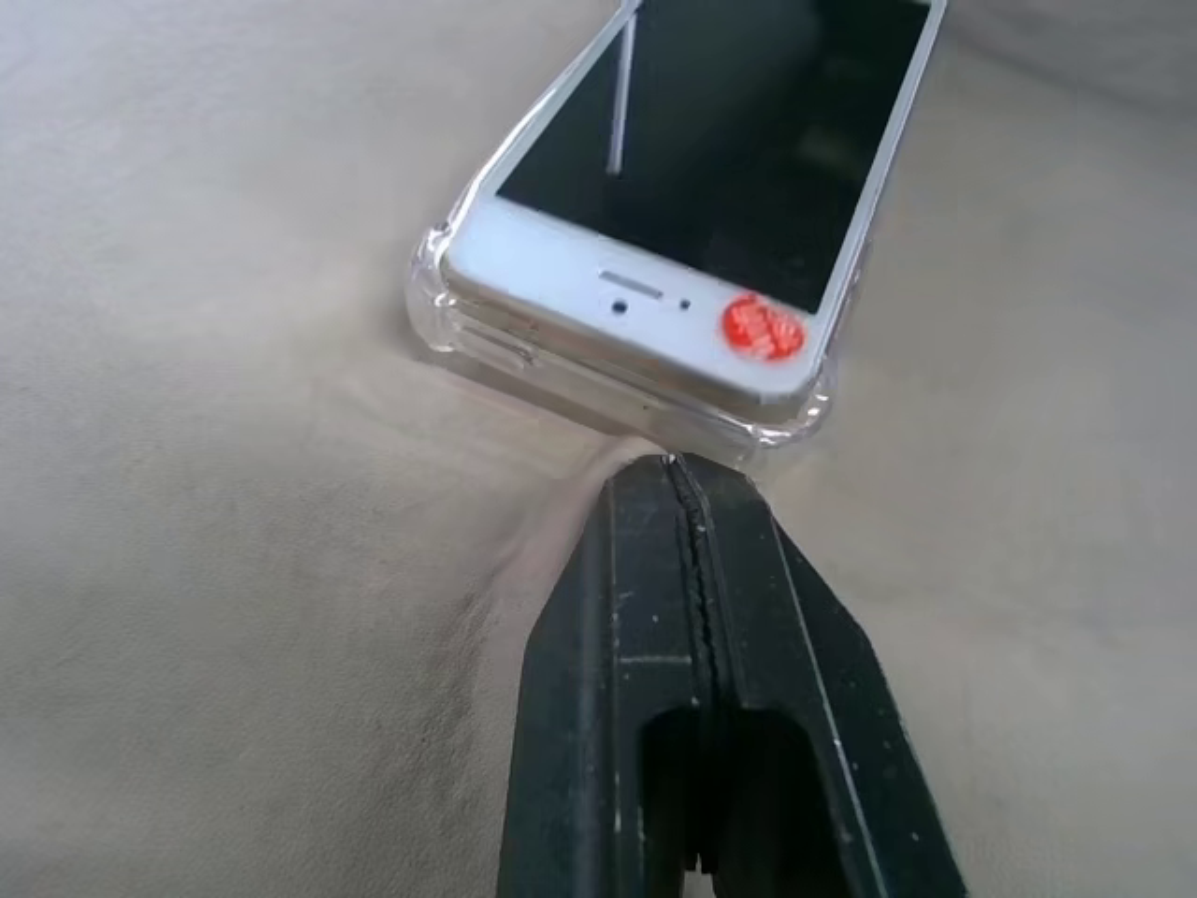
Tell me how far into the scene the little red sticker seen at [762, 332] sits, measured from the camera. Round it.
10 centimeters

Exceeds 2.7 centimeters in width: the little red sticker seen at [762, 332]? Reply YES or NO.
NO

